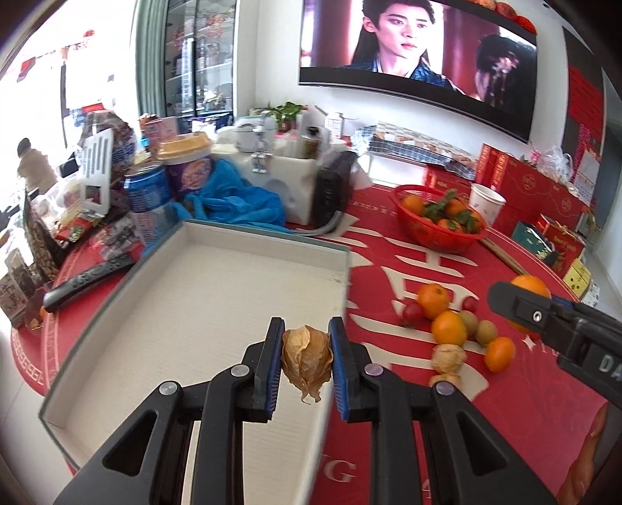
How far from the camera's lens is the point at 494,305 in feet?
0.346

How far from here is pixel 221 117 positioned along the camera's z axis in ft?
5.059

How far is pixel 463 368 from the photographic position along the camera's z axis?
0.567ft

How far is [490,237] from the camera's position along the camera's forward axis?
36.7cm

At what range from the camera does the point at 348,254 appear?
24.4 centimetres

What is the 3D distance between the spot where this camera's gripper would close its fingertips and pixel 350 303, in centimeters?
11.3

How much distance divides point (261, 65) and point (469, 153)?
184.7 cm

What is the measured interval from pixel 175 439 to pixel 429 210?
0.362 metres

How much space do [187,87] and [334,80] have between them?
1.381m

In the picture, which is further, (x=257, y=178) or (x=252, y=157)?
(x=257, y=178)

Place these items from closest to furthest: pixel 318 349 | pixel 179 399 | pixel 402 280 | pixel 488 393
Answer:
pixel 179 399 < pixel 318 349 < pixel 488 393 < pixel 402 280

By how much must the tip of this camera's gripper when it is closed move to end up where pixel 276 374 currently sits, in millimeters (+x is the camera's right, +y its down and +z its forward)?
(-11, 7, -46)

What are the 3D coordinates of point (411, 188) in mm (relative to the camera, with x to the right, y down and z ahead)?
(189, -136, 378)

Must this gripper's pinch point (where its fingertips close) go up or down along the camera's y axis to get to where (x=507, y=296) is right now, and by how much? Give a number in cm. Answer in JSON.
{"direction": "up", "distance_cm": 1.7}

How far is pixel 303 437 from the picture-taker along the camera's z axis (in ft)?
0.437

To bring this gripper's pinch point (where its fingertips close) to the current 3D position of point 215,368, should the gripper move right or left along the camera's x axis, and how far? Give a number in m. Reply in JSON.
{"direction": "left", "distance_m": 0.071}

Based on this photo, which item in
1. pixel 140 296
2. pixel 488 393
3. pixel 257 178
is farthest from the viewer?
pixel 257 178

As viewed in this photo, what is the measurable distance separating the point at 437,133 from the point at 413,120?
207mm

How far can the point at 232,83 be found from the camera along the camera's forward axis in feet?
4.774

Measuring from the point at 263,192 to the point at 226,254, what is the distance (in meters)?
0.097

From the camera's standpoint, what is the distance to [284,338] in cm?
10.7

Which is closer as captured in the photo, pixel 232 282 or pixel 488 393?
pixel 488 393

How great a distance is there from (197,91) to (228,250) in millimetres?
2188

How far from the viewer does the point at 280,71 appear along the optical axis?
1.480m

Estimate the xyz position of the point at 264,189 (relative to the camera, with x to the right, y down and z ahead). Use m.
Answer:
(-0.056, -0.104, 0.314)

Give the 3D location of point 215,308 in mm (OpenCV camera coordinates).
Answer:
(-86, 41, 215)
